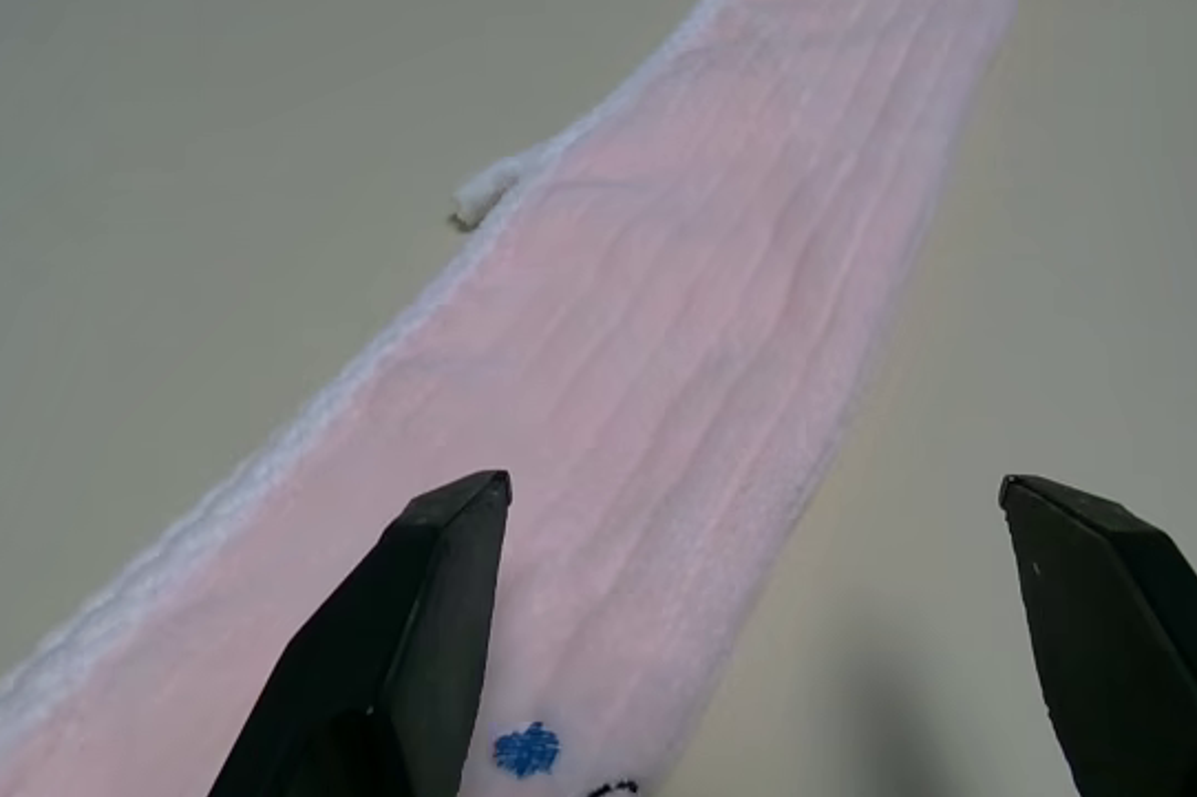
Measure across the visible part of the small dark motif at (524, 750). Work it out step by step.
Actual size ≈ 1.2 cm
Opposite edges: (493, 757), (558, 744)
Apparent size = √((558 − 493)² + (757 − 744)²) = 66 px
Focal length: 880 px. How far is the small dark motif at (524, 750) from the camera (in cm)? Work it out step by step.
Distance from the camera = focal length × actual size / apparent size = 880 × 1.2 / 66 = 16.0 cm
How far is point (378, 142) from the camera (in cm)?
30.8
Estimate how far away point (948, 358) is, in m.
0.22
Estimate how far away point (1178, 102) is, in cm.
29.7
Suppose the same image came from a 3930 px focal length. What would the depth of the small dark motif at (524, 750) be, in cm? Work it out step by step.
Distance from the camera = focal length × actual size / apparent size = 3930 × 1.2 / 66 = 71.5 cm
